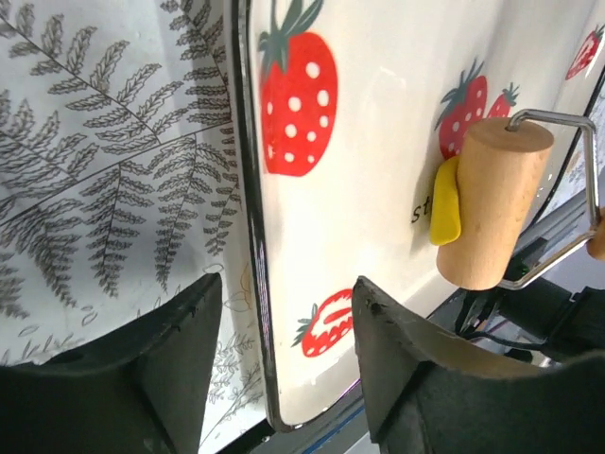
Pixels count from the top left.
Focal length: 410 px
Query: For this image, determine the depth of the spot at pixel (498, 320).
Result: The camera is 48.4 centimetres from the spot at pixel (498, 320).
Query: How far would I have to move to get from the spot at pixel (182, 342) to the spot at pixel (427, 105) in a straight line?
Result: It's about 16.2 centimetres.
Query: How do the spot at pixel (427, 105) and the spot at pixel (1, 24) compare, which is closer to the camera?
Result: It's the spot at pixel (1, 24).
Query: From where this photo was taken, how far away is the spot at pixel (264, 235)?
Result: It's 15.4 centimetres away.
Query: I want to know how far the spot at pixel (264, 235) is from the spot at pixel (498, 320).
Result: It comes to 42.4 centimetres.
